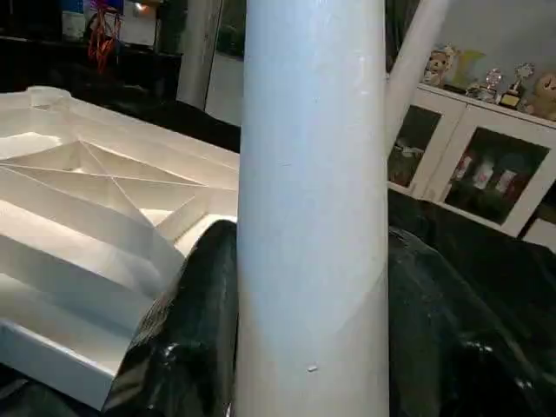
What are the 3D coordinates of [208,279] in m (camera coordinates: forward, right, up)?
(0.074, -0.015, -0.015)

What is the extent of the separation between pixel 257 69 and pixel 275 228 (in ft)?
0.142

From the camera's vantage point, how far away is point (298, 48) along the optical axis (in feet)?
0.279

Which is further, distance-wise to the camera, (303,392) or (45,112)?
(45,112)

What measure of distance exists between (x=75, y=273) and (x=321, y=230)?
17.7 cm

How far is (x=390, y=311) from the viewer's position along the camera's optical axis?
84mm

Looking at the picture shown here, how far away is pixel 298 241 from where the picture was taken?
0.260ft

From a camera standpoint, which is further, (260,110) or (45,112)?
(45,112)

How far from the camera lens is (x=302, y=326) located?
0.255 feet

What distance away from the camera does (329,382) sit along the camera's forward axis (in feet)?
0.256

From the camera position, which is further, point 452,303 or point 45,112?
point 45,112

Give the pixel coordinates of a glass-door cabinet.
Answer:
[469, 165]

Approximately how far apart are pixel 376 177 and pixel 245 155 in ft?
0.112

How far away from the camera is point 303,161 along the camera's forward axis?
3.19 inches

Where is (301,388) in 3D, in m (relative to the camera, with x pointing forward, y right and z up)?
(0.078, 0.006, -0.041)

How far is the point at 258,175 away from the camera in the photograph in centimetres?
8.6

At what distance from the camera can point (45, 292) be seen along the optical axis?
0.204 m

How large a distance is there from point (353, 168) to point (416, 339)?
1.59 inches
